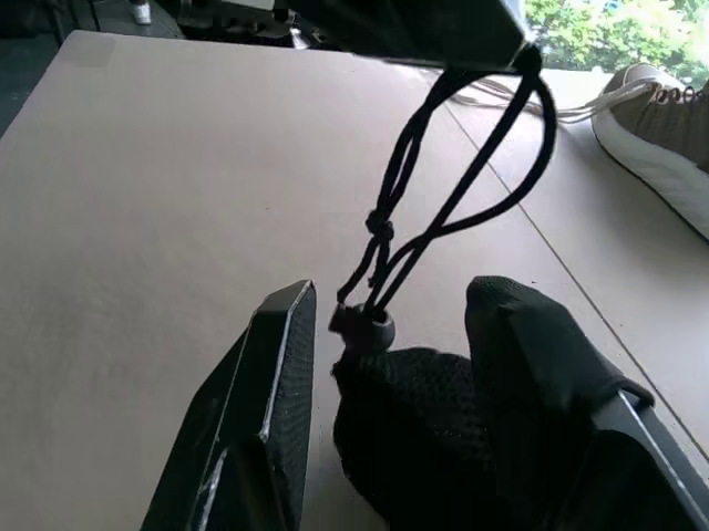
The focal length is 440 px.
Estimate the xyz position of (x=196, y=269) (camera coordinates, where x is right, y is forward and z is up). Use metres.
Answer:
(-0.088, 0.252, -0.004)

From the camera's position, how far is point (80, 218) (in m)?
0.268

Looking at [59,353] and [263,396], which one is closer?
[263,396]

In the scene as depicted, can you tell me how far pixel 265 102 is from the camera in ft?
1.385

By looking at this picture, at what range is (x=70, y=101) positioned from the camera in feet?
1.221

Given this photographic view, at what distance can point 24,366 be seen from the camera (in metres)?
0.196

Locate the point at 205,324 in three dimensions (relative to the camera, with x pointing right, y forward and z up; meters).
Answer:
(-0.074, 0.226, -0.032)

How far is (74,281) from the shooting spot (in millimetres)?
234

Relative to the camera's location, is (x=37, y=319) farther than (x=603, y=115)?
No

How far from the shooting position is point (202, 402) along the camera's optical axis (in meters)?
0.065

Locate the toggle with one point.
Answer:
(367, 330)

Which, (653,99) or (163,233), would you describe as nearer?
(163,233)

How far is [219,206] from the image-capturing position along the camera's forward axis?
0.969 feet

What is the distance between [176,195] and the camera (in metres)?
0.297

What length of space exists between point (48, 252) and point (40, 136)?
0.440ft

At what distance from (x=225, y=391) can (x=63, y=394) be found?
0.168 m

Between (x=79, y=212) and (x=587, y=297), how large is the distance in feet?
1.083

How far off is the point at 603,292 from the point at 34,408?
325mm
